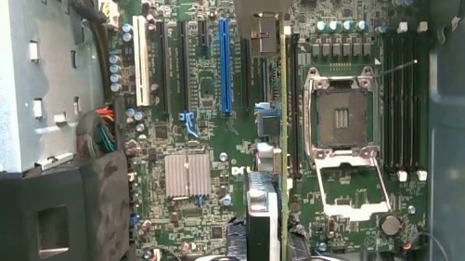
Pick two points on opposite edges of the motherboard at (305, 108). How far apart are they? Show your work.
Actual span ≈ 30.7 cm
Edges: (126, 129), (426, 95)
Span in pixels = √((426 − 126)² + (129 − 95)²) = 302 px
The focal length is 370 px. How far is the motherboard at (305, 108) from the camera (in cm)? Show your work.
Depth = focal length × actual span / span in pixels = 370 × 30.7 / 302 = 37.6 cm
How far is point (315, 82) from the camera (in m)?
0.37
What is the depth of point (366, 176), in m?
0.38
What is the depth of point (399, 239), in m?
0.38
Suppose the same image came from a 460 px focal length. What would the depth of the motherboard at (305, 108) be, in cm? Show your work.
Depth = focal length × actual span / span in pixels = 460 × 30.7 / 302 = 46.8 cm
